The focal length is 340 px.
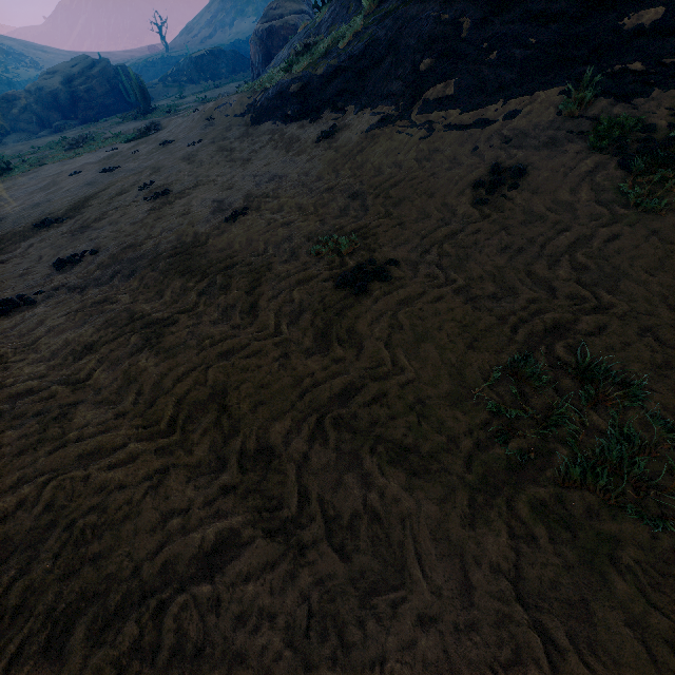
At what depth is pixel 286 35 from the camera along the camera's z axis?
873 inches

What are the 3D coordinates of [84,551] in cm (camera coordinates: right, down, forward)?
(-150, 127, 201)

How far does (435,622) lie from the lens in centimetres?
163

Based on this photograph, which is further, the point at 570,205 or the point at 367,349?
the point at 570,205

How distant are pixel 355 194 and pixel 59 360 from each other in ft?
16.3

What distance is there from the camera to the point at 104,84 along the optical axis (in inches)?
1351

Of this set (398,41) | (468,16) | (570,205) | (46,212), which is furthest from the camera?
(46,212)

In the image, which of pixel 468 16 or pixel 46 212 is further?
pixel 46 212

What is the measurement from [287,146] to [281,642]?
34.2 feet

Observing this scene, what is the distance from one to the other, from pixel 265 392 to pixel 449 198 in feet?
12.9

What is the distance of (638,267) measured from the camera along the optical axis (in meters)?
3.22

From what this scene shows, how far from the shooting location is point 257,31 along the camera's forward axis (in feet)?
78.4

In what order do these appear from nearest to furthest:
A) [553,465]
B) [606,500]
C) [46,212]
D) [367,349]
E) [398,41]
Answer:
[606,500], [553,465], [367,349], [398,41], [46,212]

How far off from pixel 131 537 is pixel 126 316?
125 inches

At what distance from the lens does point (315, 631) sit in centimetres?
163

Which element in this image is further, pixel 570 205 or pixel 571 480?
pixel 570 205

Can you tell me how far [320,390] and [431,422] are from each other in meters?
0.96

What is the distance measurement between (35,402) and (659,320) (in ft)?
18.3

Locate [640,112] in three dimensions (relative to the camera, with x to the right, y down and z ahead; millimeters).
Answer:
(4018, -2984, 4473)

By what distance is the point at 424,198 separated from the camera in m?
5.16

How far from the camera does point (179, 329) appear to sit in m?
4.00

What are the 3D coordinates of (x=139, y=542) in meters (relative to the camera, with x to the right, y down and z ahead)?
(-1.19, 1.24, 2.04)

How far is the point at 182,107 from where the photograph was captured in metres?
26.3
